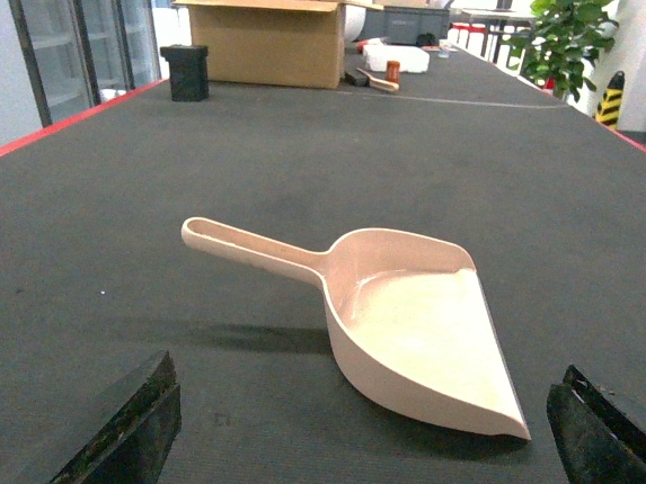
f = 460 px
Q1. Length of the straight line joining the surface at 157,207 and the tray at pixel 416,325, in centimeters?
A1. 42.4

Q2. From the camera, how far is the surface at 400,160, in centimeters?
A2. 91.3

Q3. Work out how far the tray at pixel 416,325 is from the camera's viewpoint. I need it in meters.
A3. 0.430

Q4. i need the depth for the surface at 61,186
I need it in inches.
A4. 28.6

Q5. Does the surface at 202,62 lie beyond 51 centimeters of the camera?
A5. yes

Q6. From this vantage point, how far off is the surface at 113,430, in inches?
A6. 3.1

